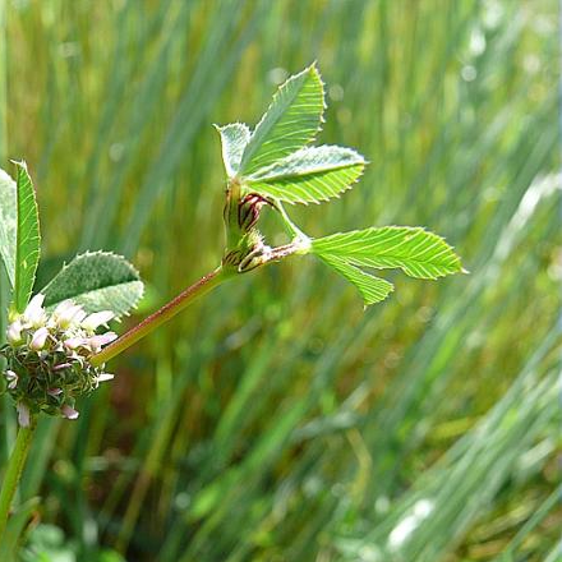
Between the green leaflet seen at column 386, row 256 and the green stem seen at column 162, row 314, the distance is 1 inch.
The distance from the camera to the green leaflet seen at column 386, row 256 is 6 inches.
